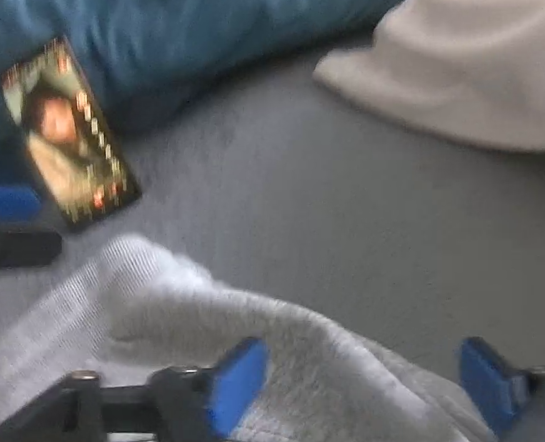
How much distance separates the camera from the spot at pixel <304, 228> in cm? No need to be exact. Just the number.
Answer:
32
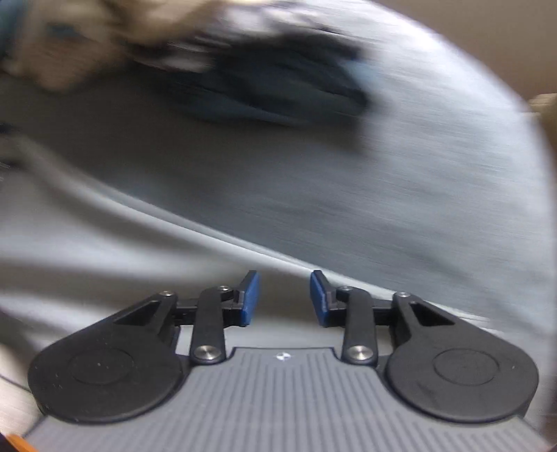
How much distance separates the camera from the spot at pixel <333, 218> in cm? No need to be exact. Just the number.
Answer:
27
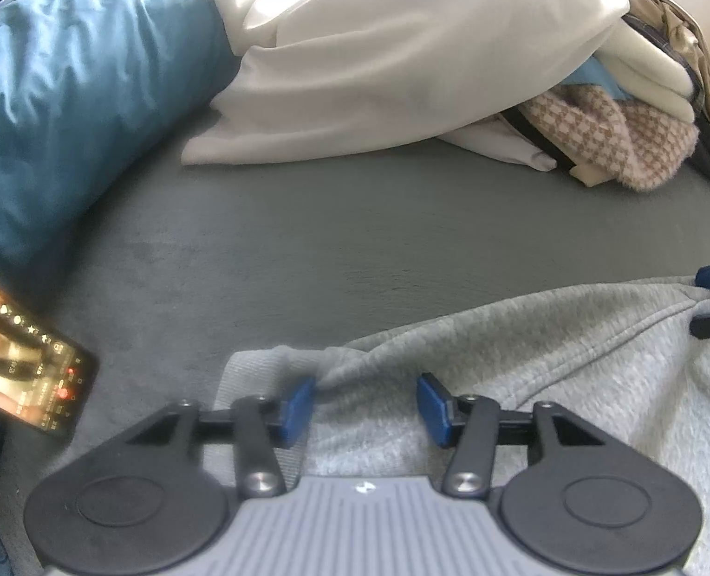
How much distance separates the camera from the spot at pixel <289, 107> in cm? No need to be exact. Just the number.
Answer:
25
